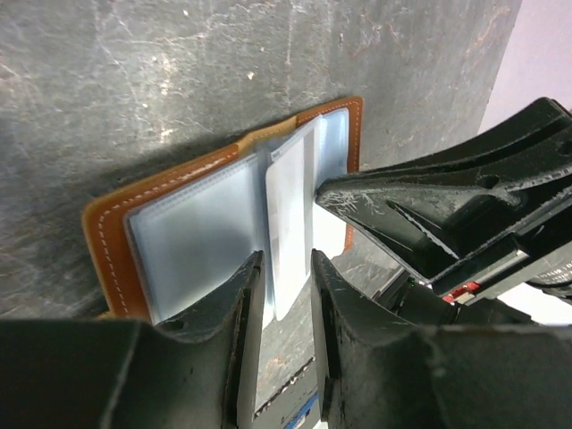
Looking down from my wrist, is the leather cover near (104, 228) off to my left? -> yes
